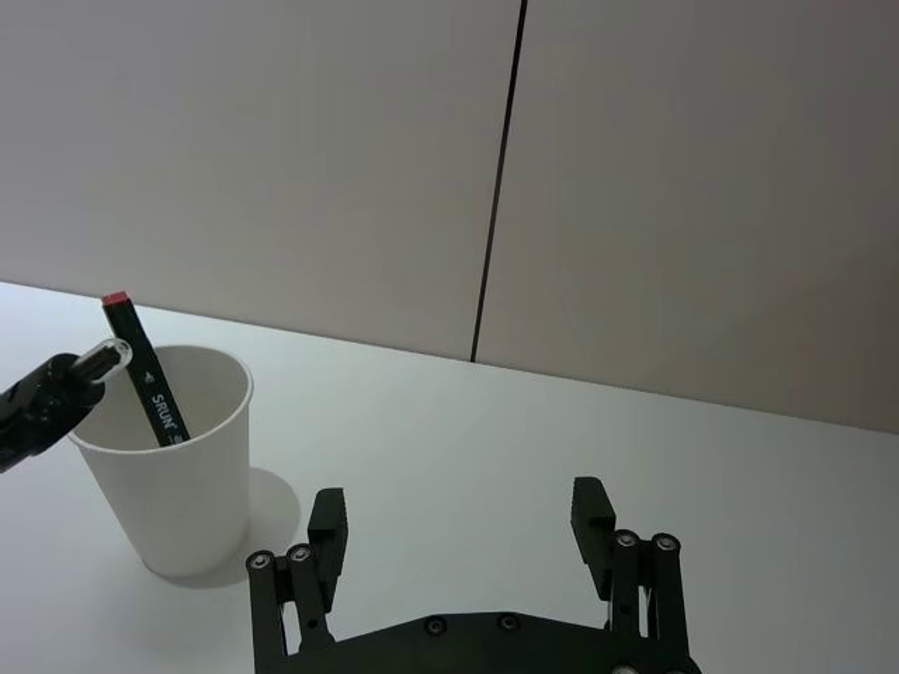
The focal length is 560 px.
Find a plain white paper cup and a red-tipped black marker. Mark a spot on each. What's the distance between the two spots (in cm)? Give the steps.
Plain white paper cup: pixel (179, 497), depth ≈ 27.1 cm
Red-tipped black marker: pixel (145, 371), depth ≈ 29.9 cm
Offset across the image ≈ 6.9 cm
Depth offset = 29.9 - 27.1 = 2.8 cm
Total distance = √(offset across the image² + depth offset²) = √(6.9² + 2.8²) = 7.4 cm
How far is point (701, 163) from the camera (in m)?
0.405
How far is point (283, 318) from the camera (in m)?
0.540
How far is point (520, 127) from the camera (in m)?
0.413
